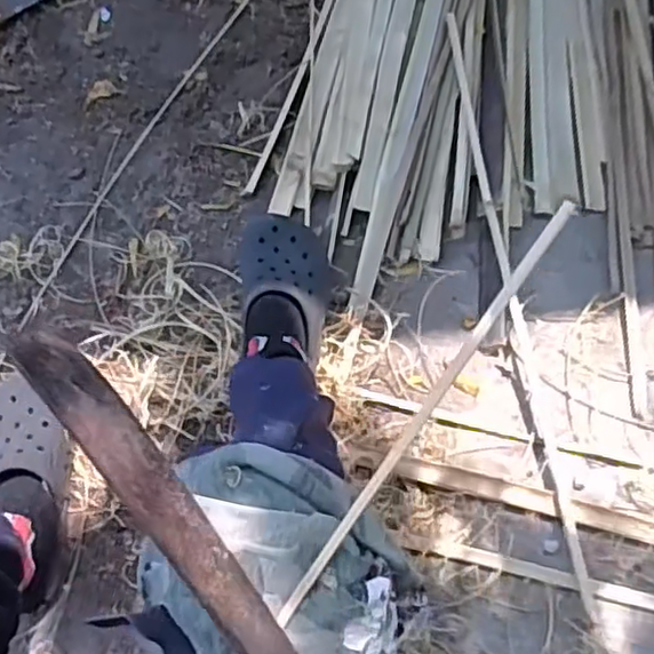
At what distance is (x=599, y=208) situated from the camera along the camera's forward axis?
1.159 m

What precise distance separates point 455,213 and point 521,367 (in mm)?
250

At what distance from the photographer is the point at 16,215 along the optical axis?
108.4cm

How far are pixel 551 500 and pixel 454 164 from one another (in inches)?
20.00

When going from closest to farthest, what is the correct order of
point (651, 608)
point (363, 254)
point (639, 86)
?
point (651, 608) < point (363, 254) < point (639, 86)

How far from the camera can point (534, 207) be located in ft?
3.788

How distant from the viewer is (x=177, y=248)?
1085 mm

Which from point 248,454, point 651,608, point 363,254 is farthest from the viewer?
point 363,254

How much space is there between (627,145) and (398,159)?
36.0 centimetres

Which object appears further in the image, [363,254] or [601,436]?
[363,254]

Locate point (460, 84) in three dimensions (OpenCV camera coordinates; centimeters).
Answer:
(20.1, -37.2, 118.6)

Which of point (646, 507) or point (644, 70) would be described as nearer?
point (646, 507)

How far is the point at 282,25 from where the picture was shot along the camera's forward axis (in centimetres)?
129.2

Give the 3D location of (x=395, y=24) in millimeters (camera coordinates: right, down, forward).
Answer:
(104, -478, 1215)

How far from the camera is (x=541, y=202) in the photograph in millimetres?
1158

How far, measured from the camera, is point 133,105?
119.3 cm

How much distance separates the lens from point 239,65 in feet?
4.125

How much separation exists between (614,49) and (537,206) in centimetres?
33.6

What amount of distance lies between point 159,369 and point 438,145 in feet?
1.775

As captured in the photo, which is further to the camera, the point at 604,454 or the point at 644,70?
the point at 644,70

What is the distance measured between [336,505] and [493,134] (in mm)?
848

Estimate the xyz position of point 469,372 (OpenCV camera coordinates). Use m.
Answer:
(0.190, 0.062, 1.028)

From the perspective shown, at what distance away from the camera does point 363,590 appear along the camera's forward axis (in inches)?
16.88
